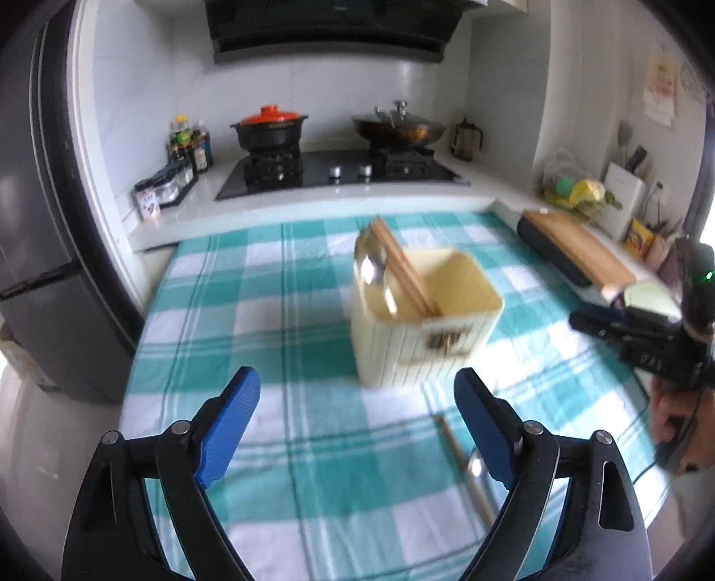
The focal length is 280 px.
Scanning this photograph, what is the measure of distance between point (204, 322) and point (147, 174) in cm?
60.5

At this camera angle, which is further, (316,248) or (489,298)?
(316,248)

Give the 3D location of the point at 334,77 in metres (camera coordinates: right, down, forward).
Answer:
(-0.080, -0.869, 0.842)

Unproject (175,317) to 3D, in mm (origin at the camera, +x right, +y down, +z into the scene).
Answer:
(-316, 38, 412)

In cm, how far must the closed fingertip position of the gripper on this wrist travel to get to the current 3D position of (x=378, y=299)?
20.1

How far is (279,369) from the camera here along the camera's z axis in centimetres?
35.4

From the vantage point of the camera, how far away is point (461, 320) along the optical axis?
262mm

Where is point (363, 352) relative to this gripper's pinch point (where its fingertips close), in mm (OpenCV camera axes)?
(10, 29, 180)

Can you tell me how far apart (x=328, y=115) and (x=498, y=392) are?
43.77 inches

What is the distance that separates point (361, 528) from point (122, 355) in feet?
3.136

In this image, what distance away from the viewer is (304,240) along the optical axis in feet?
1.919

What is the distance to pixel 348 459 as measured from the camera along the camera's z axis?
269 mm

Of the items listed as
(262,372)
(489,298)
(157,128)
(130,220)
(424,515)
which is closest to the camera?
(424,515)

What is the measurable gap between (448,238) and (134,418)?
0.703 metres

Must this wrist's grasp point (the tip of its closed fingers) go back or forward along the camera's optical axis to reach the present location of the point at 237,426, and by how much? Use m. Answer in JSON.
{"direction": "back", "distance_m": 0.041}

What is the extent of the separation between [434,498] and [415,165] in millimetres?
889

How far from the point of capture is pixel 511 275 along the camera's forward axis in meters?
0.523

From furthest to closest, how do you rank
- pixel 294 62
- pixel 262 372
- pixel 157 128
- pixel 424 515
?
pixel 294 62 > pixel 157 128 > pixel 262 372 > pixel 424 515

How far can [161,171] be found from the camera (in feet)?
2.007

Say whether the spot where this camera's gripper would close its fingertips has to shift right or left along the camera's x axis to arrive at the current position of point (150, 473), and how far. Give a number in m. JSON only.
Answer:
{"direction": "left", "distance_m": 0.065}

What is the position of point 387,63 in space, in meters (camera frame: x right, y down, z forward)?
(0.133, -0.956, 0.829)

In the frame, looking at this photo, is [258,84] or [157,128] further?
[258,84]

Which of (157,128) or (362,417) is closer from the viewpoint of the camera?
(362,417)

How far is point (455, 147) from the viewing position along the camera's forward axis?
41.38 inches

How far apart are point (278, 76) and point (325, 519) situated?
4.124 feet

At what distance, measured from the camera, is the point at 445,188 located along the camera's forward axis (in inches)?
28.53

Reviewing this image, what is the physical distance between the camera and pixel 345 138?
1.030 metres
